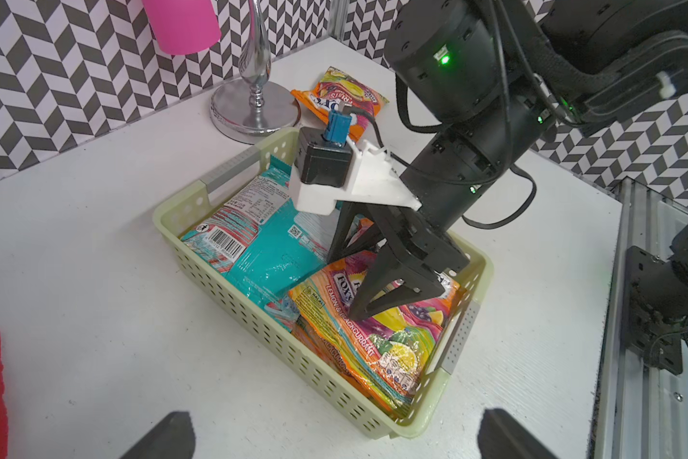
Q: How far must you still advance to be level with the teal candy bag at (x=270, y=250), in cm? Round it. Answer in JSON.
A: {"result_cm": 23}
Q: How far forward is the pale green basket at (x=281, y=340), measured from the fingertips along where the gripper points, in cm? Round it. Answer in JSON.
A: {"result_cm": 16}
Q: How should I move, left or right, to get my gripper in line with the teal candy bag at (x=270, y=250)? Answer in JSON.
A: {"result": "left"}
Q: how much left or right till im lined up with the pale green basket at (x=281, y=340)
(Unit: cm) Round it. Answer in JSON. Count right as positive.
A: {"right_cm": -3}
